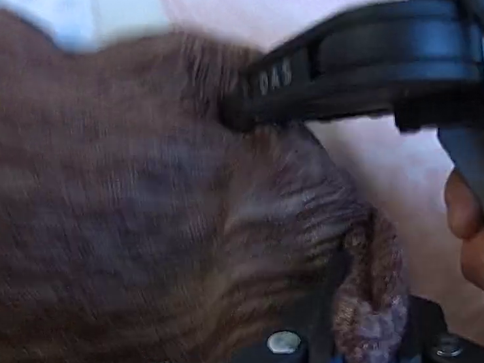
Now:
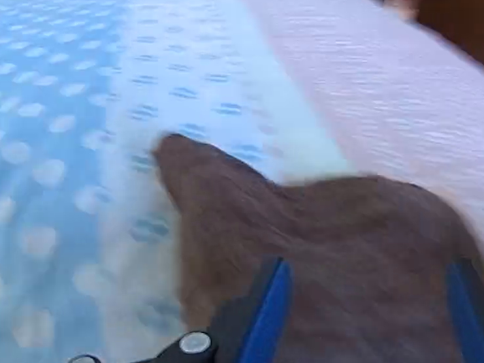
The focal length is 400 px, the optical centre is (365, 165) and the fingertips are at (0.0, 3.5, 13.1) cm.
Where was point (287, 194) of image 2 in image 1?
[77, 57]
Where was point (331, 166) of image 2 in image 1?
[144, 32]
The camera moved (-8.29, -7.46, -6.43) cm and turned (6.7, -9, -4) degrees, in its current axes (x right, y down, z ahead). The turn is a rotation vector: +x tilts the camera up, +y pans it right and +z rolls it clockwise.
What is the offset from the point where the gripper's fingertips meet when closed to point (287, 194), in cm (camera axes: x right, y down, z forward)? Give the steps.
In image 1: (77, 57)
Lens distortion: too large to triangulate
Depth ≈ 27.1 cm
Right of the camera = (x - centre x) * depth / focal length = (287 - 365) * 27.1 / 400 = -5.3 cm
Down from the camera = (y - centre y) * depth / focal length = (194 - 165) * 27.1 / 400 = 2.0 cm
From the fingertips = (right, down, depth) - fingertips = (-5.3, 2.0, 27.1) - (0.0, 3.5, 13.1) = (-5.3, -1.5, 14.0) cm
Between the fingers? no
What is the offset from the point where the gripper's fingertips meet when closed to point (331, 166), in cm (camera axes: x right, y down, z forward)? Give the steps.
In image 1: (144, 32)
Lens distortion: too large to triangulate
Depth ≈ 36.3 cm
Right of the camera = (x - centre x) * depth / focal length = (331 - 365) * 36.3 / 400 = -3.1 cm
Down from the camera = (y - centre y) * depth / focal length = (166 - 165) * 36.3 / 400 = 0.1 cm
From the fingertips = (right, down, depth) - fingertips = (-3.1, 0.1, 36.3) - (0.0, 3.5, 13.1) = (-3.1, -3.4, 23.2) cm
Between the fingers? no
